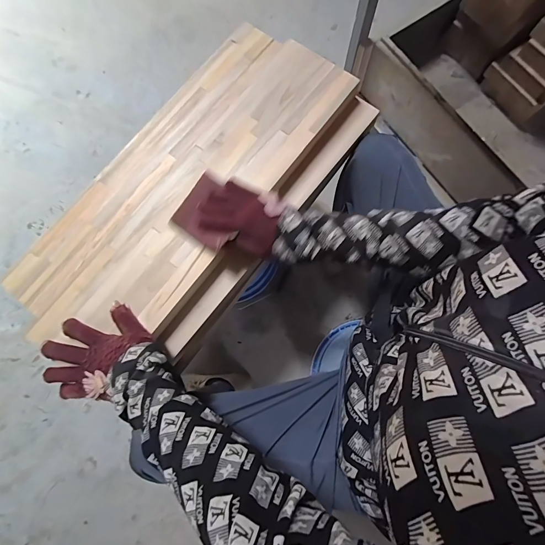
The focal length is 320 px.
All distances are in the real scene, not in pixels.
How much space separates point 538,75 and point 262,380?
39.44 inches

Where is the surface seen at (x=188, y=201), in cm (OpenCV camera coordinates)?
(-12.9, -10.9, 49.2)

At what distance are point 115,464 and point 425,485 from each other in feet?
3.16

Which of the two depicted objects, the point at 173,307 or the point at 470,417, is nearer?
the point at 470,417

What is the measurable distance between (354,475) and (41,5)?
1738 millimetres

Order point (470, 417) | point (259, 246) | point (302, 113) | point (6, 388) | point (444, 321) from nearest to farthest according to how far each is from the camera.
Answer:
point (470, 417)
point (444, 321)
point (259, 246)
point (302, 113)
point (6, 388)

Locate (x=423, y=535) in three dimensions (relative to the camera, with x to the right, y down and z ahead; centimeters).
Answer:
(7.8, 13.6, 16.5)

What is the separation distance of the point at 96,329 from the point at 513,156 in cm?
98.5

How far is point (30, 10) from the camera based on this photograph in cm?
117.7

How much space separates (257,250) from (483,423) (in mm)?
332

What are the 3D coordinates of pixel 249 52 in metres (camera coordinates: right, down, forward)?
(-0.042, -0.403, 0.585)

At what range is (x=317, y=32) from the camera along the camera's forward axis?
3.872 feet

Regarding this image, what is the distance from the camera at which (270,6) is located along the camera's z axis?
1.19 meters

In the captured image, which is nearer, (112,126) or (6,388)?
(6,388)

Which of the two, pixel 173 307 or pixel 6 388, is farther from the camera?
pixel 6 388

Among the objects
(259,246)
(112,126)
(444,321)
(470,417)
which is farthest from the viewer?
(112,126)

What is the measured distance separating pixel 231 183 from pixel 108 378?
311mm

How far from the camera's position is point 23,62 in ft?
3.81

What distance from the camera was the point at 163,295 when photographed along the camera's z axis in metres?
0.46

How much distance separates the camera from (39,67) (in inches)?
45.54

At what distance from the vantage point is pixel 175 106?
0.57 meters

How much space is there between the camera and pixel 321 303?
96.7 cm

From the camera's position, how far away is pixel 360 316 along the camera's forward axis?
3.036ft
